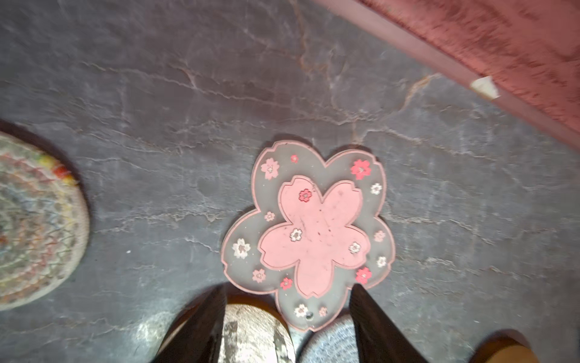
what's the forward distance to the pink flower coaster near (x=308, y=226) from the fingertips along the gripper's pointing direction roughly 7.6 cm
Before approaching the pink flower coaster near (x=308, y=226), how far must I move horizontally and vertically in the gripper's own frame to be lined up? 1.8 cm to the right, 2.3 cm down
